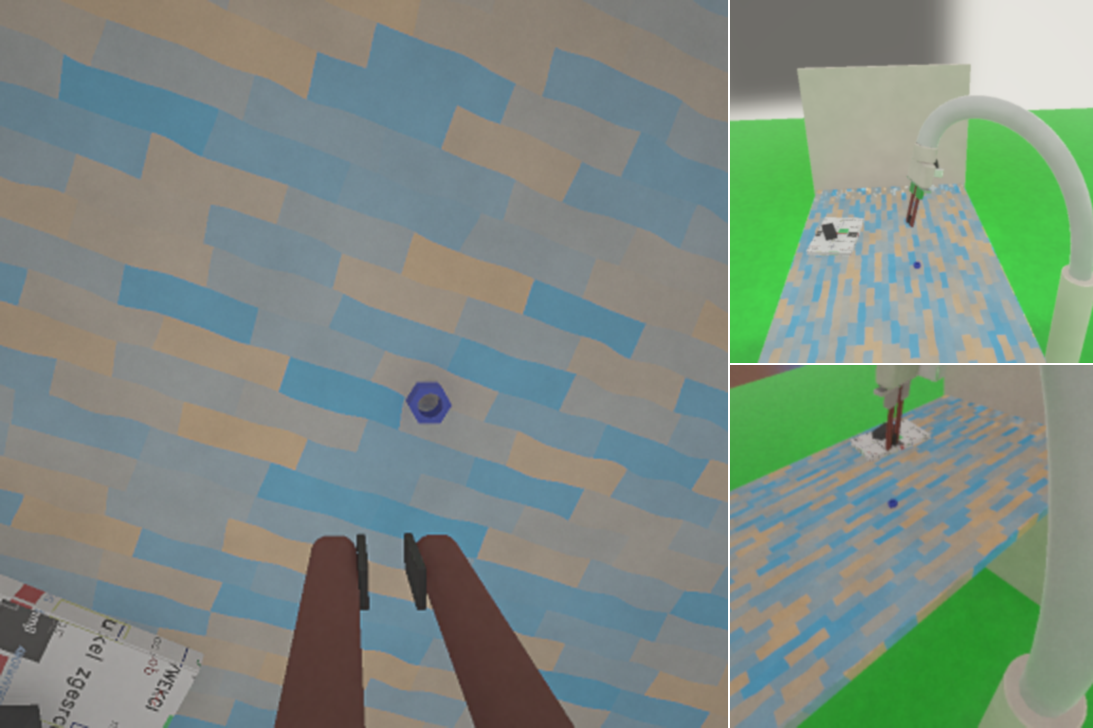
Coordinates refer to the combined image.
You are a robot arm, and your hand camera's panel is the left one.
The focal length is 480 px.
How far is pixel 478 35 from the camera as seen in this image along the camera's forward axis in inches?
8.51

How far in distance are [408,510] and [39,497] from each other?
7.77 inches

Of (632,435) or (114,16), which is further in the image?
(632,435)

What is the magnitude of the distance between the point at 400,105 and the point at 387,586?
0.829 ft

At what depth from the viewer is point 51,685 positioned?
0.26 m

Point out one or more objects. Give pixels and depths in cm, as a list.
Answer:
- nut [432, 414]: 25.0 cm
- book [4, 647]: 25.6 cm

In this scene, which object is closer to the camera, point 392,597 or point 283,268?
point 283,268

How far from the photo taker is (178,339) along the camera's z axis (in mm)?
237

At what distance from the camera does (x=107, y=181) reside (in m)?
0.22

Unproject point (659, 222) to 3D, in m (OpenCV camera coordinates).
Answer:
(0.144, -0.069, 0.242)

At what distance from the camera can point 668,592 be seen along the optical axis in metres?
0.29

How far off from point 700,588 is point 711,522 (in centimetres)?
4.4

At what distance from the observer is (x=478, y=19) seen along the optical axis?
21.5 centimetres

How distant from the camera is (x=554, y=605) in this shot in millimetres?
291

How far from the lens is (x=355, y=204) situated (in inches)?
9.01

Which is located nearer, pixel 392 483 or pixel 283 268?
pixel 283 268

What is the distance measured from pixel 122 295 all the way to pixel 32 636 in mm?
192

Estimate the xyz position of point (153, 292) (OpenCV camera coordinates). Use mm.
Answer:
(-102, -34, 231)
